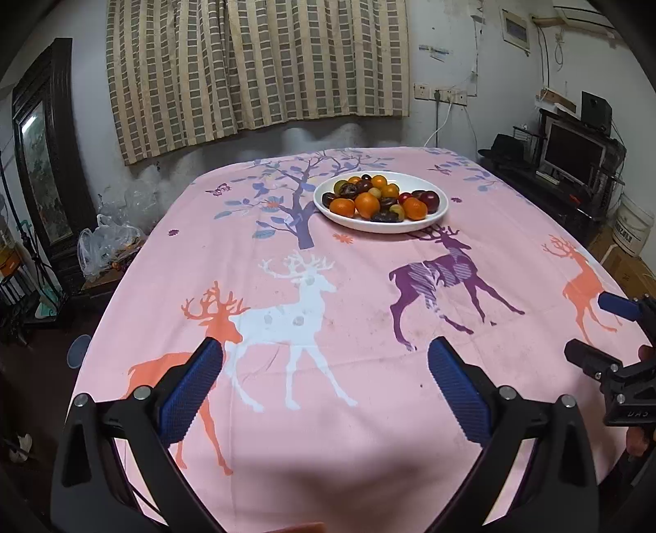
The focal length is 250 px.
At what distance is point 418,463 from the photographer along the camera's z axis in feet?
0.489

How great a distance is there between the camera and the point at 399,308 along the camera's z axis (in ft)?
0.926

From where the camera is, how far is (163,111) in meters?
0.820

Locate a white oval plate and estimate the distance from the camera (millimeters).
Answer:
[426,224], 368 millimeters

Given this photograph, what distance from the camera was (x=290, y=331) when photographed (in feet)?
0.884

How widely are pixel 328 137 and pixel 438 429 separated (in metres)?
1.214

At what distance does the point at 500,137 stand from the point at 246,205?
132.7 cm

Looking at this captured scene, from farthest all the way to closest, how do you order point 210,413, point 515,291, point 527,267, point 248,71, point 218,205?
point 248,71 > point 218,205 > point 527,267 > point 515,291 > point 210,413

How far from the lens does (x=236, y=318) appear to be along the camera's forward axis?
0.286m

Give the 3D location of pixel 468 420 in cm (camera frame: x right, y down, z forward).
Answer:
(5.0, 5.2, 6.6)

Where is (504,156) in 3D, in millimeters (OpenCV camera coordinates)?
(952, -600, 989)

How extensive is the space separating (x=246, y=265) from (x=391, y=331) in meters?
0.224

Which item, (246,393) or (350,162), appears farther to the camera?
(350,162)

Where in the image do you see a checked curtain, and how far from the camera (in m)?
(254, 70), 0.741 m

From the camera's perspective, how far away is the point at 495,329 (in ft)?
0.781

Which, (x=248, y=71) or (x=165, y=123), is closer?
(x=248, y=71)

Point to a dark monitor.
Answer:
(571, 154)

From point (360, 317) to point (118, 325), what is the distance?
1.111 feet

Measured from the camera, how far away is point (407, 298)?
0.964 ft

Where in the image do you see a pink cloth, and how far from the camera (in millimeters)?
[360,410], 195 millimeters

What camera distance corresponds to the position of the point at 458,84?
948mm
